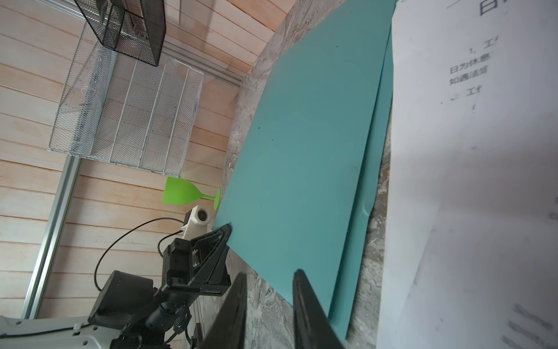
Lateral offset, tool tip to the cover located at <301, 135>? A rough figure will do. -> right 2 in
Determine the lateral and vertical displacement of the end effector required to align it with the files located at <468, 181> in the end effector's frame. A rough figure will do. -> right 4 in, then up 2 in
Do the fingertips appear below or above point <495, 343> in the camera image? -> above
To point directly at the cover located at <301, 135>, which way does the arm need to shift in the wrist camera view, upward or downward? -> up
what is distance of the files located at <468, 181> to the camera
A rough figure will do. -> 4 in
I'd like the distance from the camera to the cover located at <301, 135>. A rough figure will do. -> 9 in
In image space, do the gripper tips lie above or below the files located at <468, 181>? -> below
